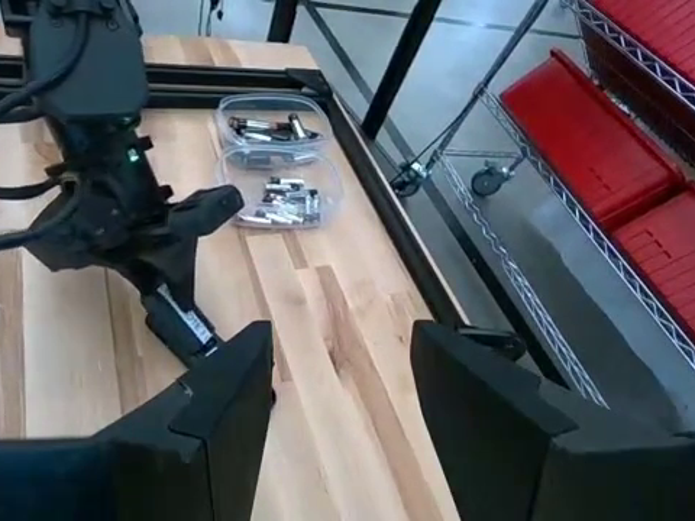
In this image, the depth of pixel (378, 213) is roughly 62.5 cm.
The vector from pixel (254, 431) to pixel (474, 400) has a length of 3.7 cm.
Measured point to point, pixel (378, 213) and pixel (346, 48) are 229.1 cm apart.
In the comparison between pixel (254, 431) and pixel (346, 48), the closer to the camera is pixel (254, 431).
